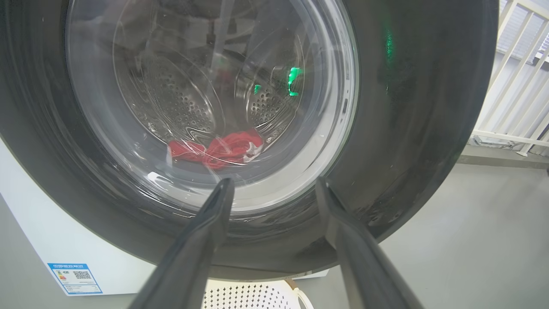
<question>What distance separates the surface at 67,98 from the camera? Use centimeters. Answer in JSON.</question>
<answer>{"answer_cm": 22.7}</answer>
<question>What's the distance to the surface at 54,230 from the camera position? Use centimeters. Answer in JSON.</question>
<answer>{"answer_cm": 30.5}</answer>
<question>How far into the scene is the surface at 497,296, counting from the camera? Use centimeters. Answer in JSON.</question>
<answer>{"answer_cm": 54.2}</answer>
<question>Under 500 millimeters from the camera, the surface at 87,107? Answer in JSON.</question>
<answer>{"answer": true}</answer>
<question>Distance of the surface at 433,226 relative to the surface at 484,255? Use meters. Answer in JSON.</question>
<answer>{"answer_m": 0.167}</answer>
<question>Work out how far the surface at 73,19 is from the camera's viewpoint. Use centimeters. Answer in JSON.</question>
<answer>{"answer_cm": 20.5}</answer>
